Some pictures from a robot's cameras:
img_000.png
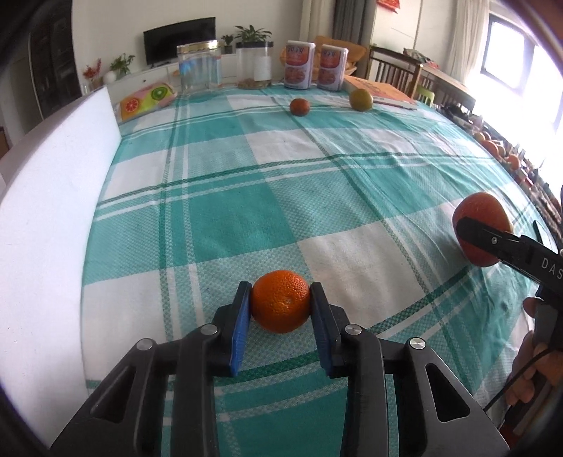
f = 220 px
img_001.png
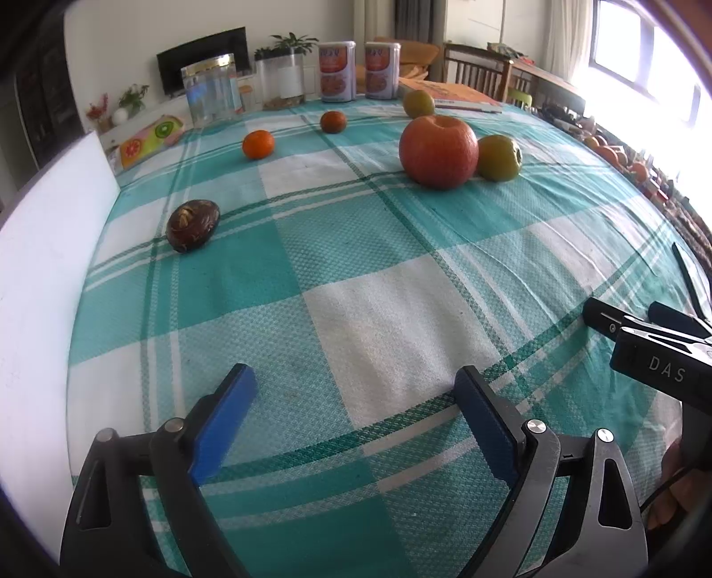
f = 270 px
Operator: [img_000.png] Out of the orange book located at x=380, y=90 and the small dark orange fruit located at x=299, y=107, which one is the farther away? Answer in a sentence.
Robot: That would be the orange book.
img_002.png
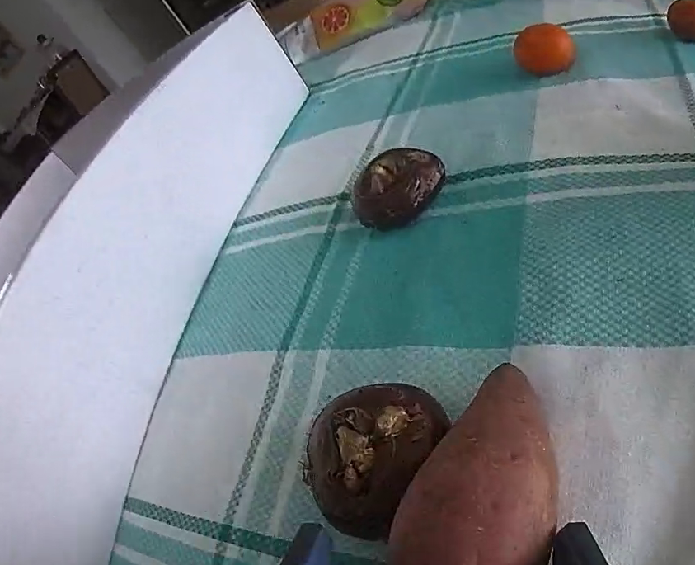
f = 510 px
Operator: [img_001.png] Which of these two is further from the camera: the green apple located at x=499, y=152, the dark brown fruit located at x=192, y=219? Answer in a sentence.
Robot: That's the green apple.
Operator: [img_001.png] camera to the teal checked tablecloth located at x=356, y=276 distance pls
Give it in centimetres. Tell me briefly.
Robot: Around 14.6 centimetres.
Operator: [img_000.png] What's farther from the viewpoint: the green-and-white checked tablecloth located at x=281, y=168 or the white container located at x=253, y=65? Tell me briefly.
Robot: The white container, by depth.
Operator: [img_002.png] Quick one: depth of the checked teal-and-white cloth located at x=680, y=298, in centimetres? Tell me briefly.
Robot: Looks like 13.4 centimetres.
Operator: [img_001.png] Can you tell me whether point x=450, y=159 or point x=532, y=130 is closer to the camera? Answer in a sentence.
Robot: The nearer one is point x=450, y=159.
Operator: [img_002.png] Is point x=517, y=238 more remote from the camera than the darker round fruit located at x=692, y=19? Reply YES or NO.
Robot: NO
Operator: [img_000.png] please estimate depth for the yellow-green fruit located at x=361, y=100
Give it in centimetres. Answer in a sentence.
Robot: I'd say 32.3 centimetres.
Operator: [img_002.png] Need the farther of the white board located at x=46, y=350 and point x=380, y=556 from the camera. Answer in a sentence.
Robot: My answer is the white board located at x=46, y=350.
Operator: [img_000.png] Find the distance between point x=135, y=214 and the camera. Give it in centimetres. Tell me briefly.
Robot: About 16.1 centimetres from the camera.
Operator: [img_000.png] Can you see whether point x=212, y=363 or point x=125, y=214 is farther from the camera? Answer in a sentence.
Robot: That would be point x=125, y=214.
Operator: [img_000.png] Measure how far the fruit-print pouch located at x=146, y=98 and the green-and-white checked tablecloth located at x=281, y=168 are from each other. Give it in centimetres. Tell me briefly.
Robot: Approximately 33.4 centimetres.
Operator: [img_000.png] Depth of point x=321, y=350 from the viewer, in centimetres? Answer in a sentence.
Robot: The camera is 8.0 centimetres from point x=321, y=350.
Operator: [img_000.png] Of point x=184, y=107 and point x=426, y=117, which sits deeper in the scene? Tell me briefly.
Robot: point x=426, y=117
